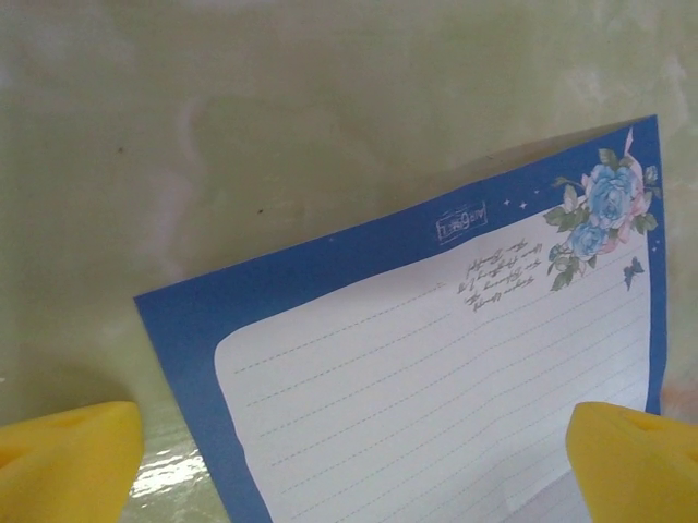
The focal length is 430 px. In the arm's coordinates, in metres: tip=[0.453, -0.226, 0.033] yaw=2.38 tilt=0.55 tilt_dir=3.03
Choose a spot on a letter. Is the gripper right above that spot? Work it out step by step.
Letter: at (436, 360)
Going straight down, the gripper lands at: (325, 365)
Gap right in the image ≈ 0.035 m
Gap up in the image ≈ -0.005 m
Image right, in the arm's axes = (cos(yaw), sin(yaw)) = (cos(2.38), sin(2.38)) = (-0.724, 0.690)
Image up, in the arm's axes = (-sin(yaw), cos(yaw)) = (-0.690, -0.724)
Move = gap right × image right + gap up × image up = 0.035 × (-0.724, 0.690) + (-0.005) × (-0.690, -0.724) = (-0.022, 0.028) m
Target = tip + move = (0.453, -0.226) + (-0.022, 0.028) = (0.431, -0.198) m
Distance to move = √((-0.022)² + 0.028²) = 0.036 m
Lined up (within 0.02 m)? 0.036 ≥ 0.02, so no
